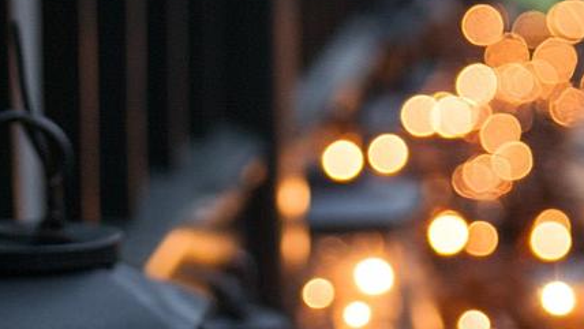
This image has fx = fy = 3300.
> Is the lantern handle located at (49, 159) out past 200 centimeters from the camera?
No
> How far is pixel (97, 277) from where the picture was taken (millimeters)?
1197 millimeters
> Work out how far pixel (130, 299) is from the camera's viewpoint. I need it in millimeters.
1183 millimeters
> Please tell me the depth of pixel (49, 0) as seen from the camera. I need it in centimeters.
157.2 centimeters
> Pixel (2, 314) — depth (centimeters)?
119.3 centimeters
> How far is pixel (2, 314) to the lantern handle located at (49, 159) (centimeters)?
6.3 centimeters
